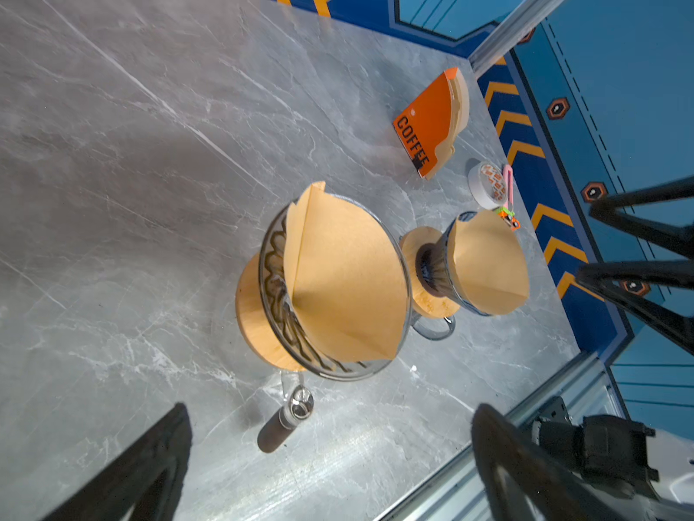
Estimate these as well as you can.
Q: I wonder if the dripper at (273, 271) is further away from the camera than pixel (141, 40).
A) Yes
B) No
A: B) No
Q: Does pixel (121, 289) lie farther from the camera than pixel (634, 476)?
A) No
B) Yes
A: A) No
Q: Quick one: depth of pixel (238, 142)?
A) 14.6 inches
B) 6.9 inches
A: A) 14.6 inches
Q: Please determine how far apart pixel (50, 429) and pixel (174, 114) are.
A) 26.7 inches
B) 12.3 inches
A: B) 12.3 inches
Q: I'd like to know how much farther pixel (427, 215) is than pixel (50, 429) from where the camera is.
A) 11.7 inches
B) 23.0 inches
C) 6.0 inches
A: A) 11.7 inches
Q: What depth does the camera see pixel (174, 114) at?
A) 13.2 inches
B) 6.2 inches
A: A) 13.2 inches
